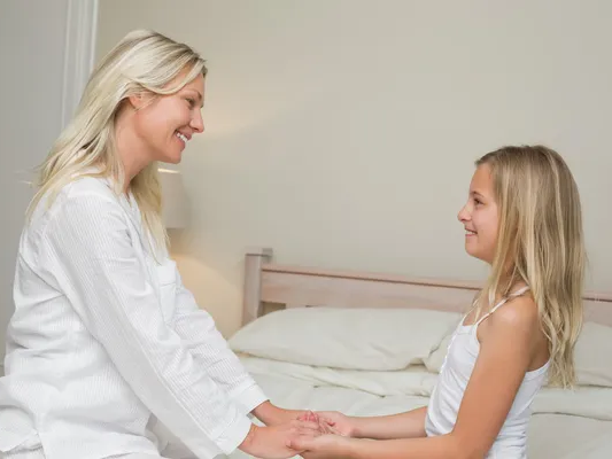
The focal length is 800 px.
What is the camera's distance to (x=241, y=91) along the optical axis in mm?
3381

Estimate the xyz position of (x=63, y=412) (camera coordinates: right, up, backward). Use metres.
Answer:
(-0.38, -0.29, -1.24)

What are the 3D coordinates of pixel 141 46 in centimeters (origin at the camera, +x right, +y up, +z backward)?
(-29, 32, -141)

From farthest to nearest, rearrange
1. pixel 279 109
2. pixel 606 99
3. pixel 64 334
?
1. pixel 279 109
2. pixel 606 99
3. pixel 64 334

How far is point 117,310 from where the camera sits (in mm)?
1259

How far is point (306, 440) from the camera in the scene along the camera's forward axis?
1.36m

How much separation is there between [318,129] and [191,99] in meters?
1.76

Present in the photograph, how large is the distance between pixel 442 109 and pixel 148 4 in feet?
4.78

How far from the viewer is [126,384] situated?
4.29ft

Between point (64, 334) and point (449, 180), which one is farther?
point (449, 180)

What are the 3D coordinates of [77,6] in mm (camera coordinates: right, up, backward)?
(-812, 794, -2841)

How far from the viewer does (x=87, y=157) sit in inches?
54.5

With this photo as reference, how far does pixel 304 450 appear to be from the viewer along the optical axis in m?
1.35

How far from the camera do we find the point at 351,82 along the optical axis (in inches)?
125

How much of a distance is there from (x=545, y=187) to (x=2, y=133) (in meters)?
2.26

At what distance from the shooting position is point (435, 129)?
3012 mm

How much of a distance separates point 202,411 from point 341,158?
1982mm

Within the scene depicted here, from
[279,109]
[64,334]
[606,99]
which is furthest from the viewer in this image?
[279,109]

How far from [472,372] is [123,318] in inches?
22.1

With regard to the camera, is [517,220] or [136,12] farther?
[136,12]

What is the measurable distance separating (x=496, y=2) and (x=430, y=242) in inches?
35.8

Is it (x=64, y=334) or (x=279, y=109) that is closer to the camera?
(x=64, y=334)

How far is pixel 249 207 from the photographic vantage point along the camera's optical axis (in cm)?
333
